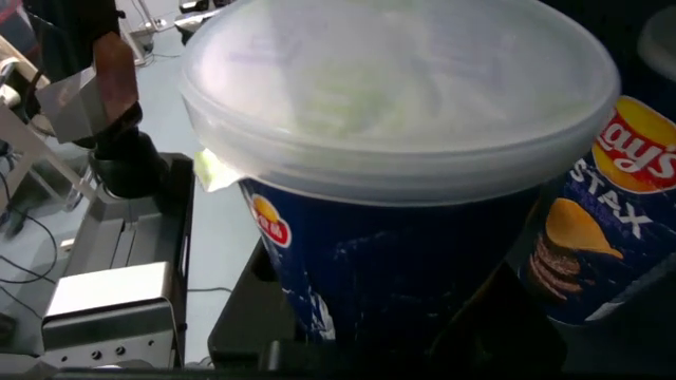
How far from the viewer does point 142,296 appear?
414mm

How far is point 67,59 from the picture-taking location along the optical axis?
359mm

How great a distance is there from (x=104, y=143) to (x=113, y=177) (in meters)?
0.062

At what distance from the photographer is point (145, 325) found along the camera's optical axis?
409 millimetres

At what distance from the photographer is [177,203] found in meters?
0.506

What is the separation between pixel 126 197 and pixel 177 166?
8.7cm

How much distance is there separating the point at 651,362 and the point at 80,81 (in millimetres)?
567

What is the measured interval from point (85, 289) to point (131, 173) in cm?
15.8

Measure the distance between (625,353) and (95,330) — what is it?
1.693ft

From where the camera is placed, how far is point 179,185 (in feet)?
1.728

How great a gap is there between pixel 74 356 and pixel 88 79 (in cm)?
31.4

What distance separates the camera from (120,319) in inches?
16.03

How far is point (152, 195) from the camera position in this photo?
0.508 meters

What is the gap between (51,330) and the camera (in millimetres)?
400

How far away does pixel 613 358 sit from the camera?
24.3cm

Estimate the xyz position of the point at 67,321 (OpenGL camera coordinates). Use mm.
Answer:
(-313, -155, -403)

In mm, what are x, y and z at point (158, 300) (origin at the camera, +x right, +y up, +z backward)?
(-210, -133, -413)

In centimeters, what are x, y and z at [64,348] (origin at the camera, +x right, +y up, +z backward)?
(-31.3, -18.6, -40.1)
